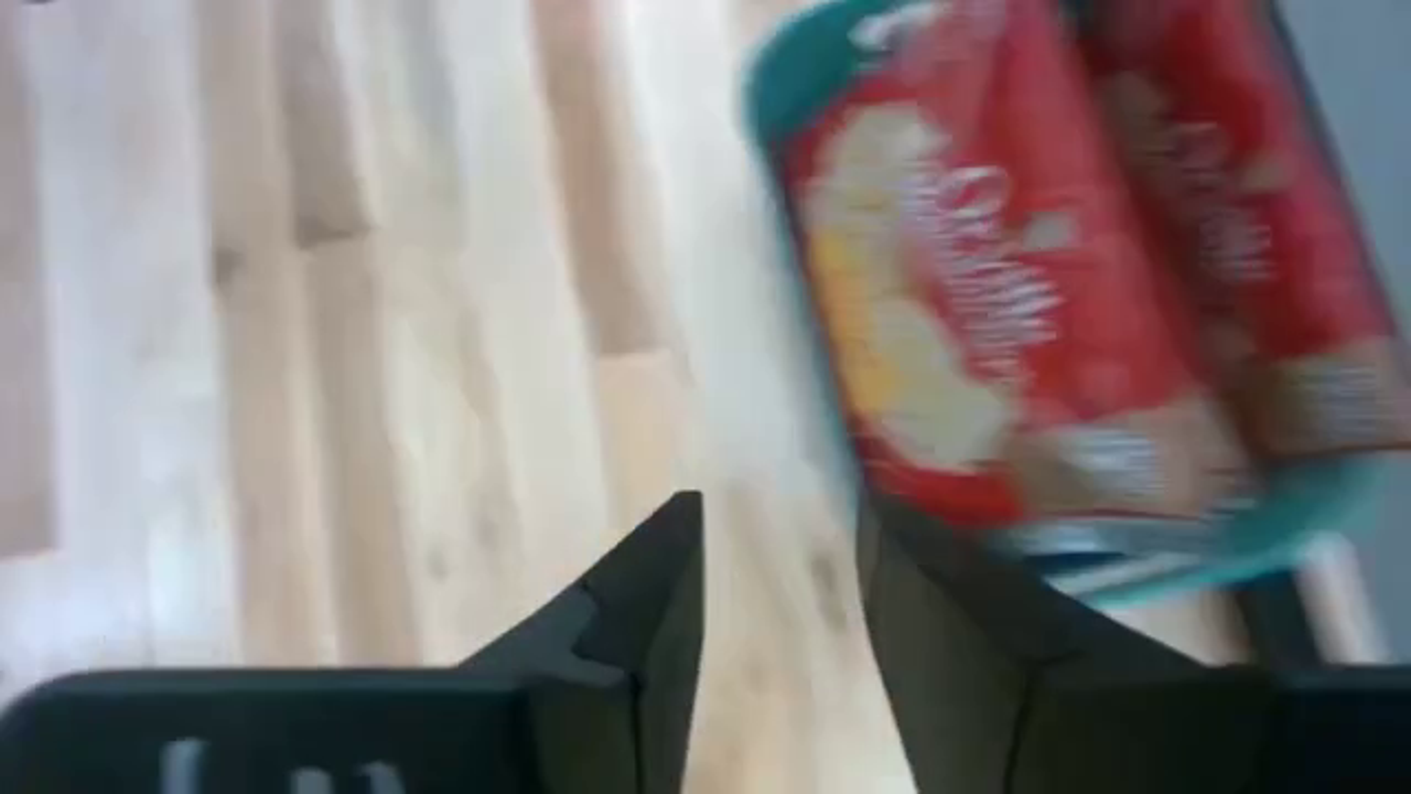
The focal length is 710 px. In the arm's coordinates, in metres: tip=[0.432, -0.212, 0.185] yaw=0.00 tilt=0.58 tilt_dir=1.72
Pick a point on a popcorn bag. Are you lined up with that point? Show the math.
Popcorn bag: pixel (1026, 395)
Going straight down, the gripper lands at: (788, 542)
Offset right in the picture ≈ 0.070 m
Offset up in the picture ≈ 0.041 m
Picture right, in the arm's axes = (cos(yaw), sin(yaw)) = (cos(0.00), sin(0.00)) = (1.000, 0.000)
Picture up, in the arm's axes = (-sin(yaw), cos(yaw)) = (0.000, 1.000)
Move = offset right × picture right + offset up × picture up = 0.070 × (1.000, 0.000) + 0.041 × (0.000, 1.000) = (0.070, 0.041) m
New position = tip + move = (0.432, -0.212) + (0.070, 0.041) = (0.502, -0.171) m
Distance to move = √(0.070² + 0.041²) = 0.081 m
Lined up (within 0.02 m)? 0.081 ≥ 0.02, so no
